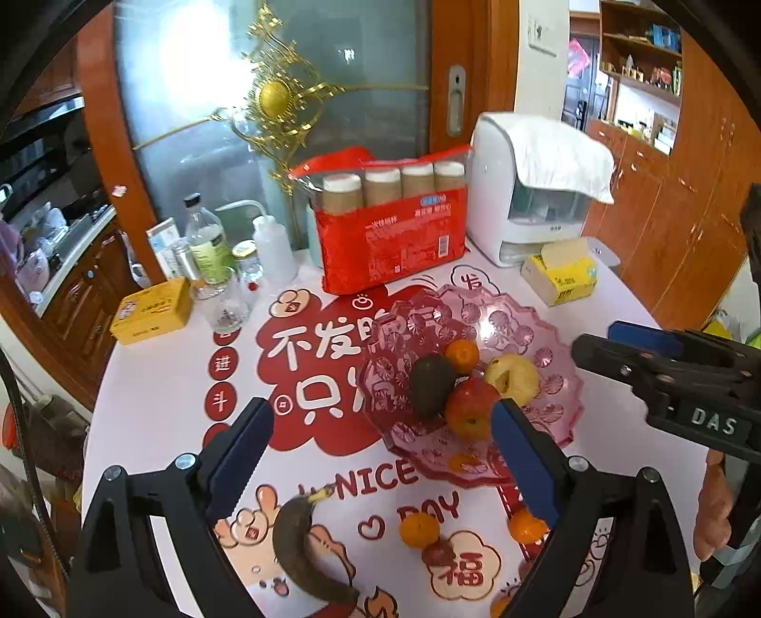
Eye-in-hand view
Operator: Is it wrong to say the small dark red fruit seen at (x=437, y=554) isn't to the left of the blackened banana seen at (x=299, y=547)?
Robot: No.
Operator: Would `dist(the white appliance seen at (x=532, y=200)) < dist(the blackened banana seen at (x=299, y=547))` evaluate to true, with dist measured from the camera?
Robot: No.
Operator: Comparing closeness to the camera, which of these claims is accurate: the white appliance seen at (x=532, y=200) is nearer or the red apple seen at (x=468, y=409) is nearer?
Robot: The red apple is nearer.
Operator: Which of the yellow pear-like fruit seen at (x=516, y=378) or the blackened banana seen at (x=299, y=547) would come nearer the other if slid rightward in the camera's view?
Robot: The blackened banana.
